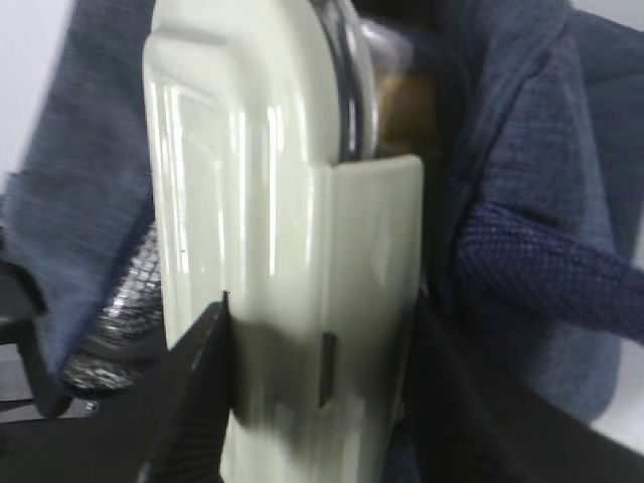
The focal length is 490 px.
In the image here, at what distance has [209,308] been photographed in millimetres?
108

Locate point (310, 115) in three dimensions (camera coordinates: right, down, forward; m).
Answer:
(-0.002, -0.018, 0.084)

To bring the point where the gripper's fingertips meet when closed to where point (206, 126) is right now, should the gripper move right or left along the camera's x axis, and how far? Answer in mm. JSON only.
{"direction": "left", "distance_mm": 24}

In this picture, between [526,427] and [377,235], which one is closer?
[526,427]

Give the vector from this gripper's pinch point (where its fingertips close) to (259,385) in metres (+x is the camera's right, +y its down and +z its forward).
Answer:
(-0.013, 0.009, -0.017)

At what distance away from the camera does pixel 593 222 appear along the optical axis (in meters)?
0.108

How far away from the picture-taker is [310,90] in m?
0.084

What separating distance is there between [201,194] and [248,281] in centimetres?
2.5

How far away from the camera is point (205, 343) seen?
0.092 meters

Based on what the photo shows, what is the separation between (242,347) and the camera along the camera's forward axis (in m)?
0.105

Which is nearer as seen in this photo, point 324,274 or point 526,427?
point 526,427

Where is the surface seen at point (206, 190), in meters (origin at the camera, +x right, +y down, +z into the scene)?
(-0.026, -0.007, 0.109)

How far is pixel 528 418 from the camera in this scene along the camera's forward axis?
7.0 centimetres

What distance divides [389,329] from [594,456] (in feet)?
0.147

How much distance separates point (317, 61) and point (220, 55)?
0.072 feet

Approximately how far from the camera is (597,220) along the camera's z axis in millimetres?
109

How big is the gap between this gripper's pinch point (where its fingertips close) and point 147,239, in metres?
0.100

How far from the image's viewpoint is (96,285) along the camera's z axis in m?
0.196

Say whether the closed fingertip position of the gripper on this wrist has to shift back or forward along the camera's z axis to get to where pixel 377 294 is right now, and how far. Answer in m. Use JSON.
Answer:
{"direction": "back", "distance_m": 0.026}

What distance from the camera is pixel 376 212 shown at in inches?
3.54

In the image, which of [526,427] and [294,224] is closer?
[526,427]

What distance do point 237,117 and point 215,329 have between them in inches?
1.63

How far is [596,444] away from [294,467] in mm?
62

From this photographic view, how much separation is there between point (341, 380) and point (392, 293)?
2.0 centimetres

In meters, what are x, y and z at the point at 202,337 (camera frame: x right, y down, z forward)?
(-0.023, 0.022, 0.094)
